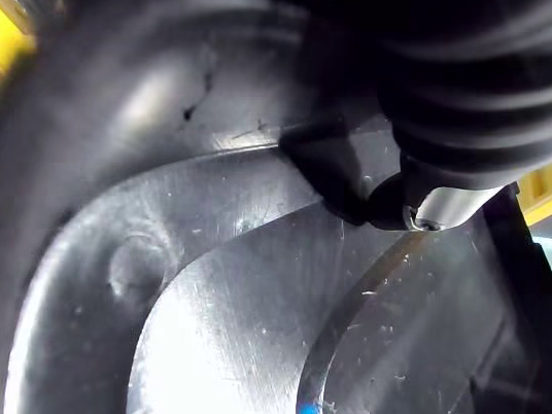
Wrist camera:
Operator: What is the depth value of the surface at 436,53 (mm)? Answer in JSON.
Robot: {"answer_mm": 58}
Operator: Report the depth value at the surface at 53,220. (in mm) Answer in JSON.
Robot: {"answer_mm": 85}
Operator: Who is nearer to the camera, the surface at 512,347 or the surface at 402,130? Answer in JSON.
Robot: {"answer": "surface at 402,130"}
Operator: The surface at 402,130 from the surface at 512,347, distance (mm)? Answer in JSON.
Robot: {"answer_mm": 181}
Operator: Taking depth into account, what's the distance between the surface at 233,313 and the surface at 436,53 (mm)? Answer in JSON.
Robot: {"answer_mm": 81}
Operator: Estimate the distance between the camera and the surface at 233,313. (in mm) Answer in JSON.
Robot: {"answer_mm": 92}
